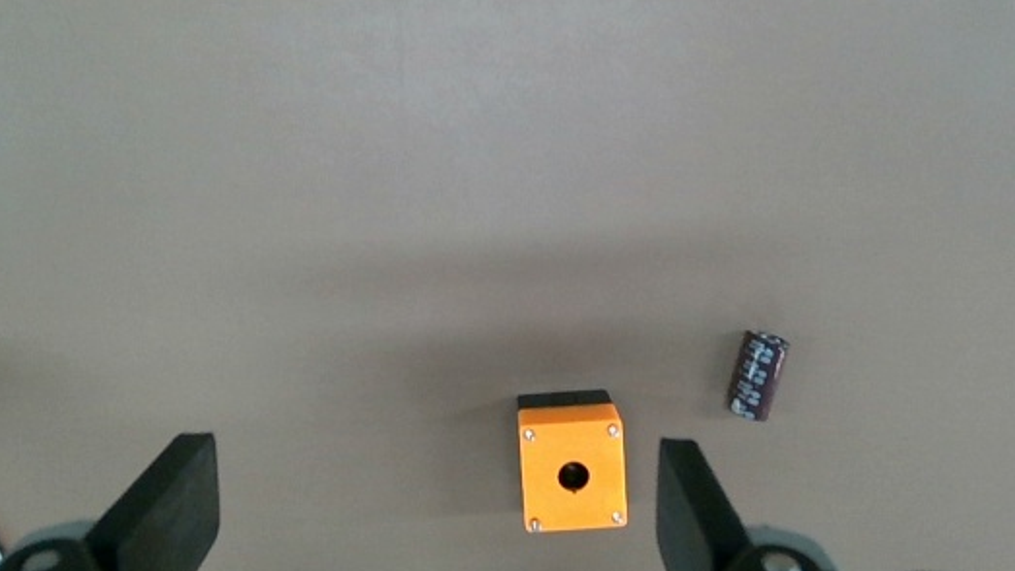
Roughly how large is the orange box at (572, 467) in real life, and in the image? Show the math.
True span ≈ 9.4 cm
Endpoints: (569, 393), (575, 529)
Apparent span = √((575 - 569)² + (529 - 393)²) = 136 px
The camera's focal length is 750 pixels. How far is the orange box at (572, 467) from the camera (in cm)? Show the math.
Distance = focal length · true span / apparent span = 750 · 9.4 / 136 = 51.8 cm
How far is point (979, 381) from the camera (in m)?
0.583
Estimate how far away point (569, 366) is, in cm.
58.1
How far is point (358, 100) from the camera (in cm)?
56.6
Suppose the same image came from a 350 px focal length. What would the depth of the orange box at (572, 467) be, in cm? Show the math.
Distance = focal length · true span / apparent span = 350 · 9.4 / 136 = 24.2 cm
